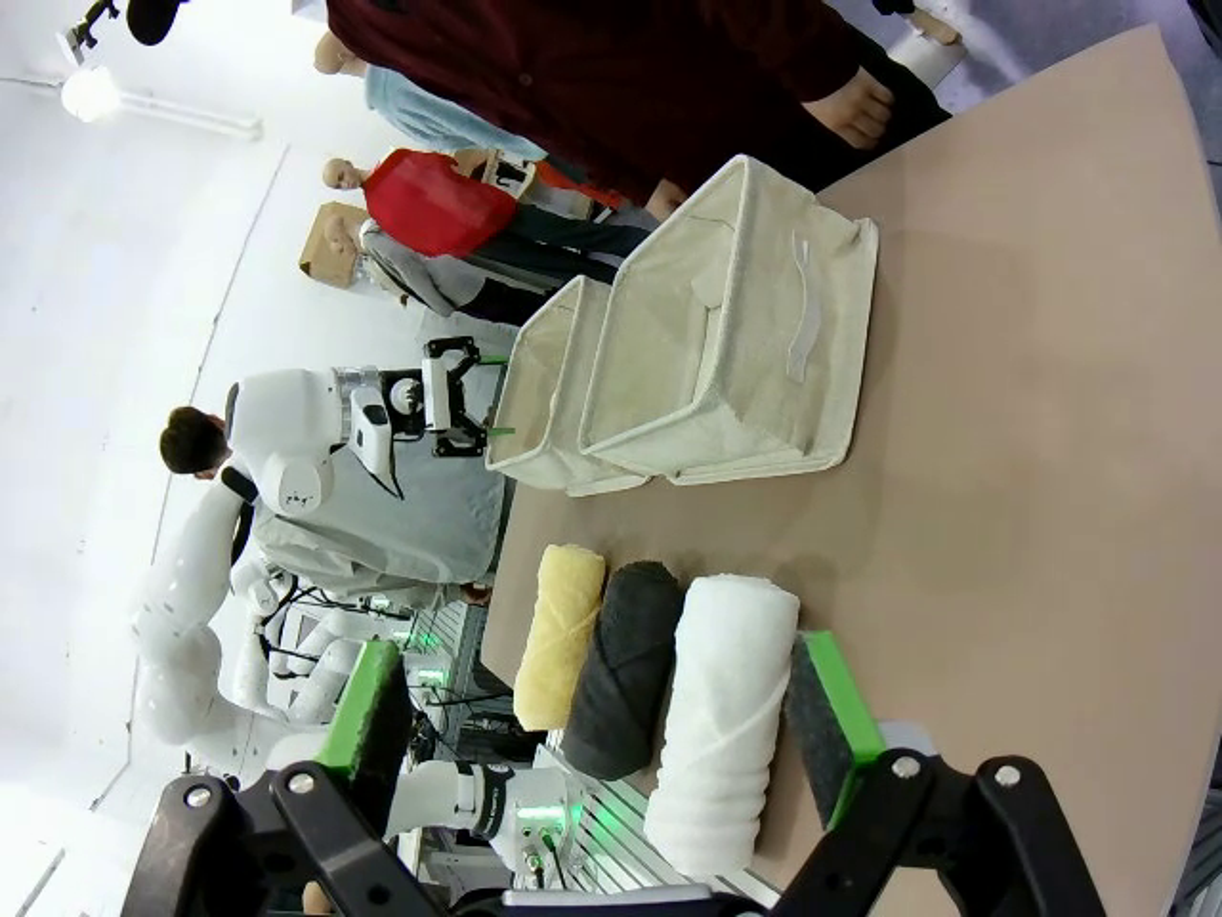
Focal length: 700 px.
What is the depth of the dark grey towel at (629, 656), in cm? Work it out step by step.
True size ≈ 21.4 cm
Edge pixels: (599, 778), (654, 561)
Size in the image = √((654 - 599)² + (778 - 561)²) = 224 px
Distance = focal length · true size / size in the image = 700 · 21.4 / 224 = 66.9 cm
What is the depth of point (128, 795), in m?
3.493
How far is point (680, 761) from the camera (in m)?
0.460
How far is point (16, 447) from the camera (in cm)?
366.0
